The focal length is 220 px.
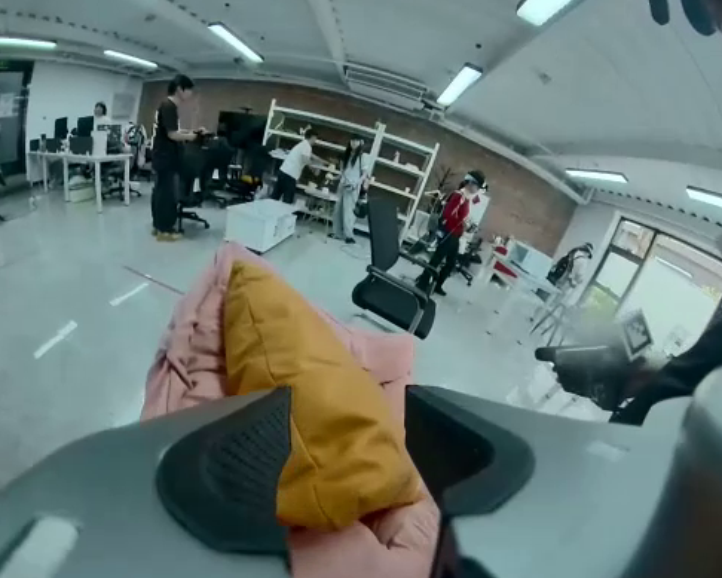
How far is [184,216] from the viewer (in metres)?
2.20

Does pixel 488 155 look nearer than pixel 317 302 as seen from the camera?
No

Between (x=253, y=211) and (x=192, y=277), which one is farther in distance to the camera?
(x=253, y=211)

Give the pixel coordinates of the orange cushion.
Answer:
(312, 398)

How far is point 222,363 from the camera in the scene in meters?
0.24

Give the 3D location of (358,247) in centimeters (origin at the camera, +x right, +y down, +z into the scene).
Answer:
(-3.2, -65.9, 348.7)

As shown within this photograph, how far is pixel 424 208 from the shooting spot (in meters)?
4.24

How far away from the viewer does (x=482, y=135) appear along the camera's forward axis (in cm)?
347.5

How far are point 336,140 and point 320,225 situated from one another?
1717mm

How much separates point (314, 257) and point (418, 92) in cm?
325.9

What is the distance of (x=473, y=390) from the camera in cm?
163.1

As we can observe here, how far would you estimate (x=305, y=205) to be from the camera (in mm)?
3931

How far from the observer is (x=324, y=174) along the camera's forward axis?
385.2 cm

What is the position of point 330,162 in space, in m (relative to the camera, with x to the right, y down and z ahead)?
(-0.561, -2.421, 3.892)

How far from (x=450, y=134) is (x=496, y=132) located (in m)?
0.97

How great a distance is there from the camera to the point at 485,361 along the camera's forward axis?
199.9cm

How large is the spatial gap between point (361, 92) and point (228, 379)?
189.97 inches

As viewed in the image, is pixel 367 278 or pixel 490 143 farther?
pixel 490 143
